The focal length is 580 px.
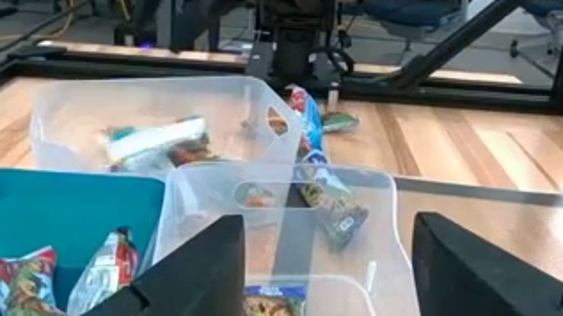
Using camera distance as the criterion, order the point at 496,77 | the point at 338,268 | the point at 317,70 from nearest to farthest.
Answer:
1. the point at 338,268
2. the point at 317,70
3. the point at 496,77

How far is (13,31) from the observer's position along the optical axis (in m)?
3.562

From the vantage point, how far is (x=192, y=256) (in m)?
0.085

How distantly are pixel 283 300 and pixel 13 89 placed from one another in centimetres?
51.7

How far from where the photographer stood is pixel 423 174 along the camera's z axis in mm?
562

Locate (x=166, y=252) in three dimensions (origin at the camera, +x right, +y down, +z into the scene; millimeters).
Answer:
(-68, 56, 340)

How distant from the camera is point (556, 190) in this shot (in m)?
0.550

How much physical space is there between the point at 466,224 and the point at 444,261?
1.354 ft

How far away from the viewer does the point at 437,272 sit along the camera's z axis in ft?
0.304

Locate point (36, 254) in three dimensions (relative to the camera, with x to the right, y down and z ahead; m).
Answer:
(-0.155, 0.061, 0.365)

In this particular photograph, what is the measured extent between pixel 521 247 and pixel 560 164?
0.202 m

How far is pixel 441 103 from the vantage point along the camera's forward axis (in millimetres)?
761

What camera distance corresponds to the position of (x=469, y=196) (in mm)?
525

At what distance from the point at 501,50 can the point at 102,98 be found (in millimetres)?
3612

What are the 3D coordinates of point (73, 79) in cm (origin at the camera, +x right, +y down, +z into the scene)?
(-27.9, -10.6, 76.7)

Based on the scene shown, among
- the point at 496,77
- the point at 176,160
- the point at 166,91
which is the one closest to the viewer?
the point at 176,160

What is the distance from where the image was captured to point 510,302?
0.072 meters

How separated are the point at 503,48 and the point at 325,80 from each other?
3482mm

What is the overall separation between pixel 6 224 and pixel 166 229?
11.0 cm

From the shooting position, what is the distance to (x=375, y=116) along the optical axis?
0.702 meters

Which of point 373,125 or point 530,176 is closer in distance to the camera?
point 530,176

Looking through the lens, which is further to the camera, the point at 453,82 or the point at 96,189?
the point at 453,82

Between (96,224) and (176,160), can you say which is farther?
(176,160)
